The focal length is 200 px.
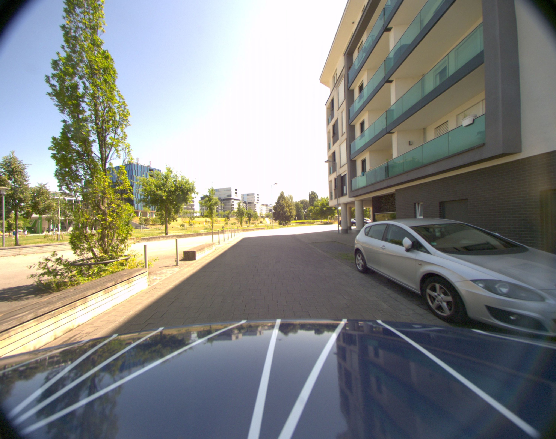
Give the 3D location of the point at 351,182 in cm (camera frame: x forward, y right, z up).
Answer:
(1582, 590, 321)

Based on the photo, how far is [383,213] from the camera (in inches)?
523

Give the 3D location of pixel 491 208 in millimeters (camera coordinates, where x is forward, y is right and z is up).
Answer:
(6330, 6888, 413)

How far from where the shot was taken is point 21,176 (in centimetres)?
1615

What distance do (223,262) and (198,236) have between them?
1241 centimetres

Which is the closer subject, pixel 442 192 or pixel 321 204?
pixel 442 192

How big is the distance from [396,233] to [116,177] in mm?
7491

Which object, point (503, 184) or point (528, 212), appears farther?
point (503, 184)

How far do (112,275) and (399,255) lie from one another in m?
6.46

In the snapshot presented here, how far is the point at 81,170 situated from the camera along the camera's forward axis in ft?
16.2

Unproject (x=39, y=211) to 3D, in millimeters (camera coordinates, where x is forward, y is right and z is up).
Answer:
(17468, -21407, 921)

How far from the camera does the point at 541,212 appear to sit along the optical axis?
5207 millimetres

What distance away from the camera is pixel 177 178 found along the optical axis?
19.7 metres

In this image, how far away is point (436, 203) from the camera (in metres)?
8.43

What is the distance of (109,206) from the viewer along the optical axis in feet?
17.7

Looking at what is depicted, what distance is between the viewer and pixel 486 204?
647cm

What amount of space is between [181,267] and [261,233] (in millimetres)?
15923

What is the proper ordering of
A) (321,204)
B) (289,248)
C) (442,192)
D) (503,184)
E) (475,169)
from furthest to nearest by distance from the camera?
(321,204), (289,248), (442,192), (475,169), (503,184)

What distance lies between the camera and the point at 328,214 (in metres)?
49.8

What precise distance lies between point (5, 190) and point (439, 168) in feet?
81.8

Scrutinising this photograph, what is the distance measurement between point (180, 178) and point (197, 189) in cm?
214

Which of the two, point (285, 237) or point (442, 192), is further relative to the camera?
point (285, 237)

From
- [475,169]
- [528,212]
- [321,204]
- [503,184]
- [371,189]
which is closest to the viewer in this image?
[528,212]
